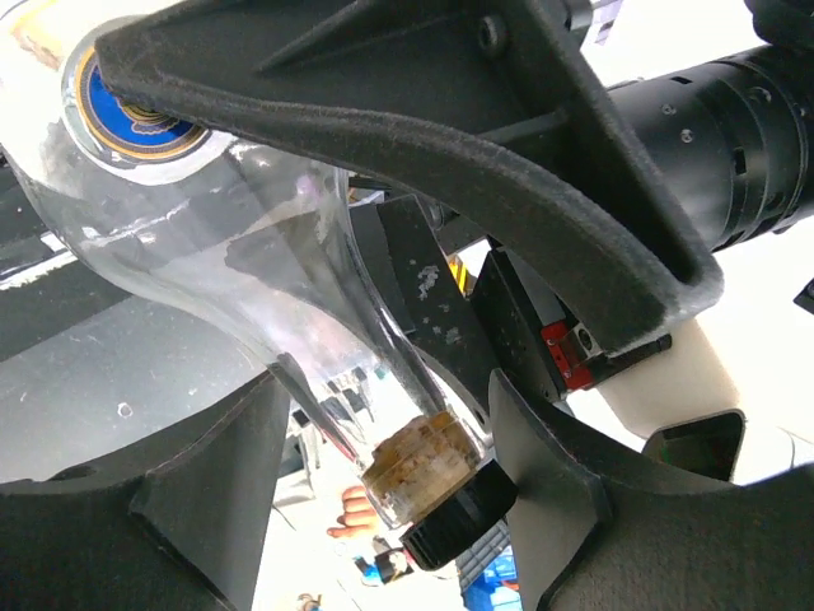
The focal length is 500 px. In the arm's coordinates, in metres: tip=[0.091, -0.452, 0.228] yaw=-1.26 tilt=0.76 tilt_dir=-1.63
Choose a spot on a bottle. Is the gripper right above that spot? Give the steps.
Bottle: at (224, 228)
Spot straight below the gripper: (79, 34)
Gap right in the image ≈ -0.014 m (measured parallel to the ground, though from here the point appears right of the landing spot)
Gap up in the image ≈ 0.045 m (measured parallel to the ground, though from here the point appears below the landing spot)
Image right, in the arm's axes = (cos(yaw), sin(yaw)) = (cos(-1.26), sin(-1.26)) = (0.306, -0.952)
Image up, in the arm's axes = (-sin(yaw), cos(yaw)) = (0.952, 0.306)
Move = gap right × image right + gap up × image up = -0.014 × (0.306, -0.952) + 0.045 × (0.952, 0.306) = (0.039, 0.027) m
New position = tip + move = (0.091, -0.452) + (0.039, 0.027) = (0.130, -0.425) m
Distance to move = √(0.039² + 0.027²) = 0.047 m
Lined up (within 0.02 m)? 0.047 ≥ 0.02, so no
